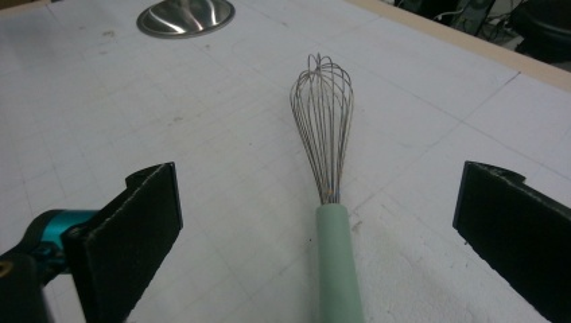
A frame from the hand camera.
The spot at pixel (195, 78) appears at a camera distance of 0.337 metres.
When the spot at pixel (443, 100) and the spot at pixel (393, 267) are compared by distance to the camera, the closer is the spot at pixel (393, 267).
Measured from the camera, the closer of the spot at pixel (333, 268) and the spot at pixel (70, 181) is the spot at pixel (333, 268).
